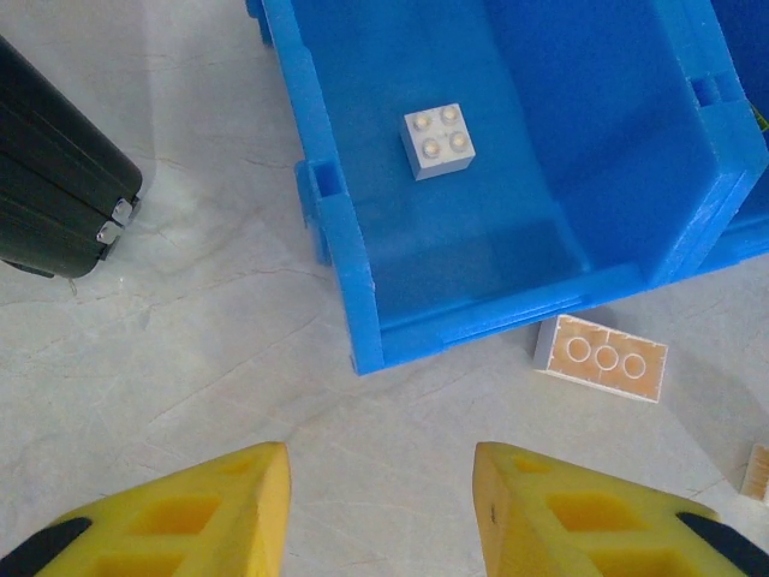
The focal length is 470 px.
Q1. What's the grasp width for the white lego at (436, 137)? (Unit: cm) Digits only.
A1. 3.4

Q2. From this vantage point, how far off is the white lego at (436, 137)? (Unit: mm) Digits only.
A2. 253

